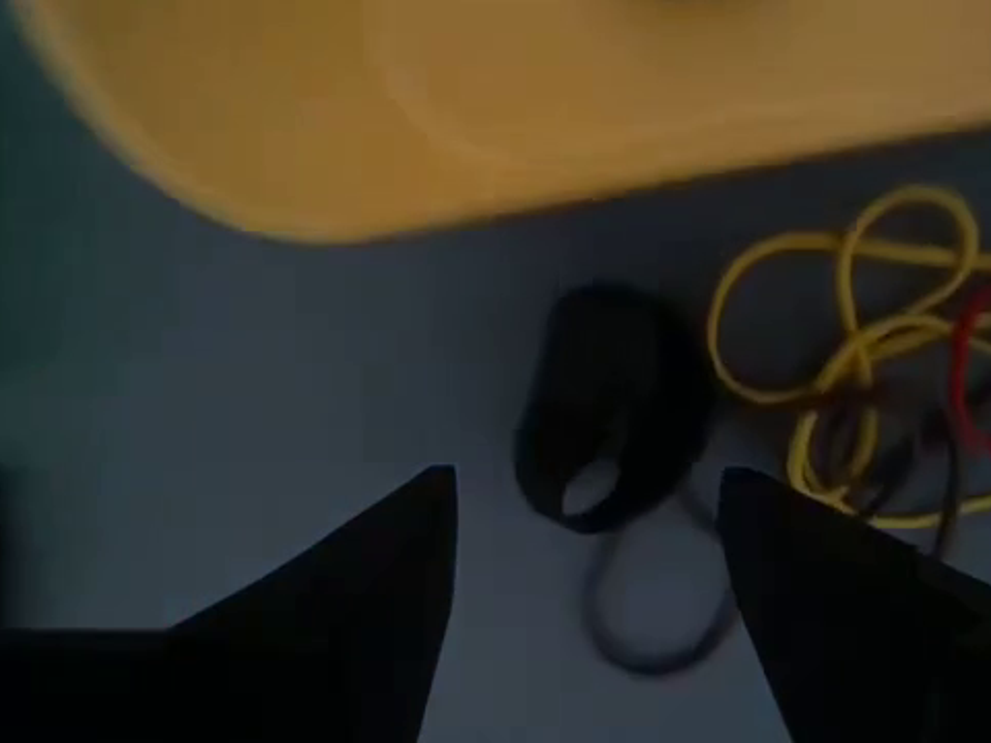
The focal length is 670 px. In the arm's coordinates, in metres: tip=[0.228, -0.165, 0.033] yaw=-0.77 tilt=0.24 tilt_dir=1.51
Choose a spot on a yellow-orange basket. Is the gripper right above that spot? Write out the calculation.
Yellow-orange basket: pixel (548, 93)
Spot straight below the gripper: (607, 430)
Gap right in the picture ≈ -0.014 m
Gap up in the picture ≈ 0.070 m
Picture right, in the arm's axes = (cos(yaw), sin(yaw)) = (cos(-0.77), sin(-0.77)) = (0.718, -0.696)
Picture up, in the arm's axes = (-sin(yaw), cos(yaw)) = (0.696, 0.718)
Move = gap right * picture right + gap up * picture up = -0.014 * (0.718, -0.696) + 0.070 * (0.696, 0.718) = (0.039, 0.060) m
Target = tip + move = (0.228, -0.165) + (0.039, 0.060) = (0.267, -0.105) m
Distance to move = sqrt(0.039^2 + 0.060^2) = 0.072 m
Lined up (within 0.02 m)? 0.072 >= 0.02, so no
